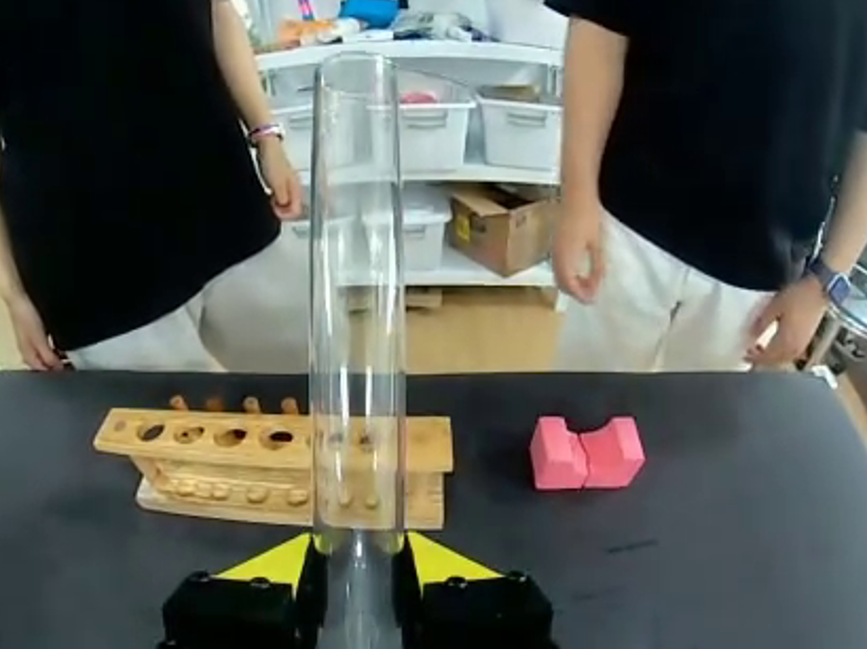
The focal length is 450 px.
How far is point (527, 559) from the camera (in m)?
0.280
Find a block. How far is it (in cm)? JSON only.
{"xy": [557, 453], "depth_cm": 29.9}
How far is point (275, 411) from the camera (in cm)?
39.1
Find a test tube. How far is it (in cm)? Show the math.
Position in the image: (354, 163)
Edges: (314, 421), (402, 420)
Size in the image = √((402 − 314)² + (421 − 420)²) = 88 px
Real size ≈ 2.0 cm
Depth = focal length × real size ÷ size in the image = 450 × 2.0 ÷ 88 = 10.2 cm
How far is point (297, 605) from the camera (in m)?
0.077
